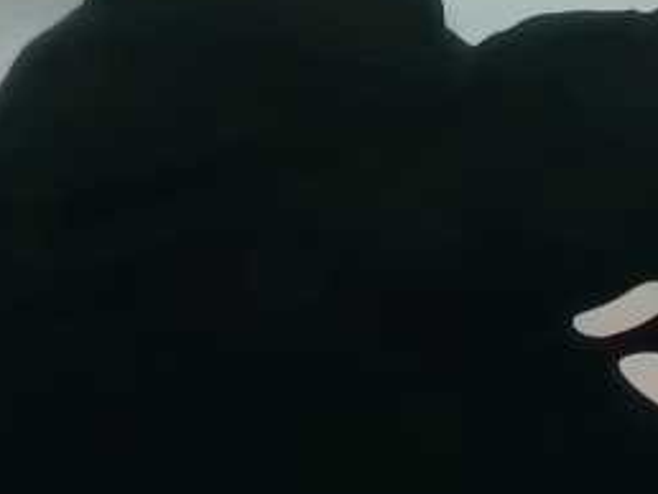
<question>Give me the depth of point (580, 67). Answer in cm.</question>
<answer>55.9</answer>
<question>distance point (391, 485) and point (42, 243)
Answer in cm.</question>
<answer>15.9</answer>
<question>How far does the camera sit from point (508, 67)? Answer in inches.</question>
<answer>22.1</answer>
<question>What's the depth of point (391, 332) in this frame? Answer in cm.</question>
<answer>42.0</answer>
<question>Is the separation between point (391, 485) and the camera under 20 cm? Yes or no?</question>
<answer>no</answer>
